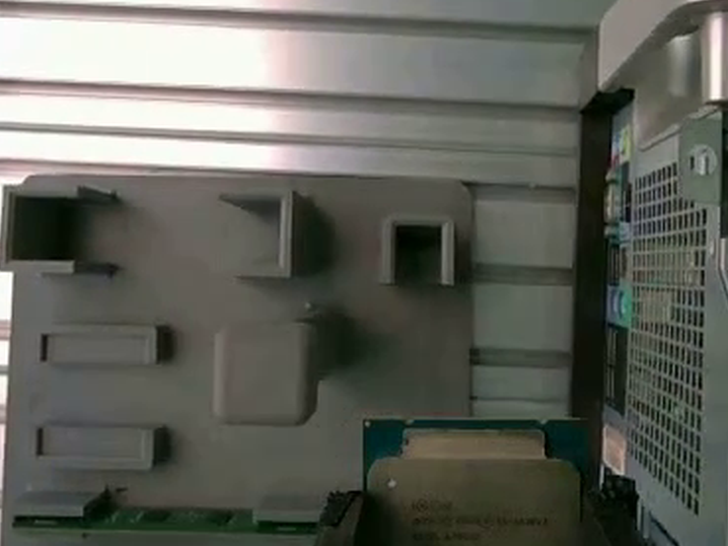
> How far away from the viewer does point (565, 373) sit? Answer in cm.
Around 37.1 centimetres.
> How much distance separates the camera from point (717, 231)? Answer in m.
0.218 metres from the camera.
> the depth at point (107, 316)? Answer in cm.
About 38.1 centimetres from the camera.
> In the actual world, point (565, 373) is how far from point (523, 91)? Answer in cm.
13.7 centimetres
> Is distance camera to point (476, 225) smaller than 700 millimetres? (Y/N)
Y
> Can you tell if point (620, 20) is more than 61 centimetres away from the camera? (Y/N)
N
